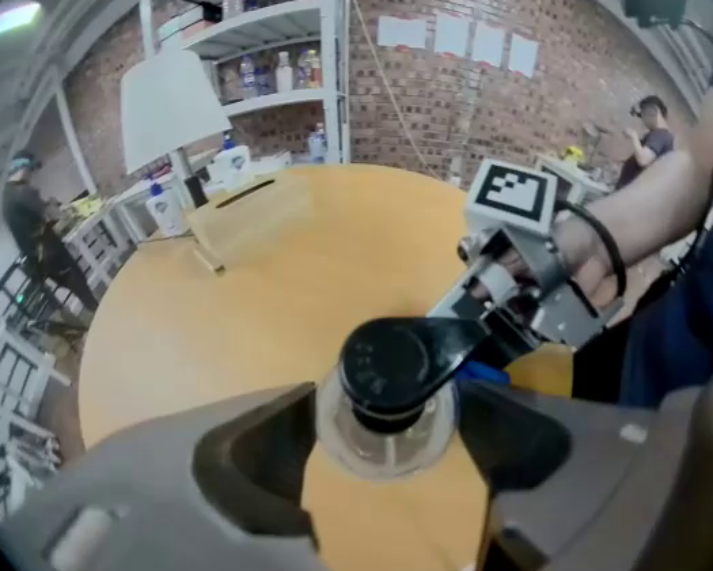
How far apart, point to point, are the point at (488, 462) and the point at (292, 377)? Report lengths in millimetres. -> Approximately 202mm.
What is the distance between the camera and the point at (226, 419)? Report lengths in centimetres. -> About 4.4cm from the camera.
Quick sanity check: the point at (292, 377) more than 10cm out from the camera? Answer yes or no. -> yes
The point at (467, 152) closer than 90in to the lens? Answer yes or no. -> yes
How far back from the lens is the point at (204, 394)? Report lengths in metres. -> About 0.199m.
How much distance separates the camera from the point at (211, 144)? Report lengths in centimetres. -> Roughly 130.6cm.
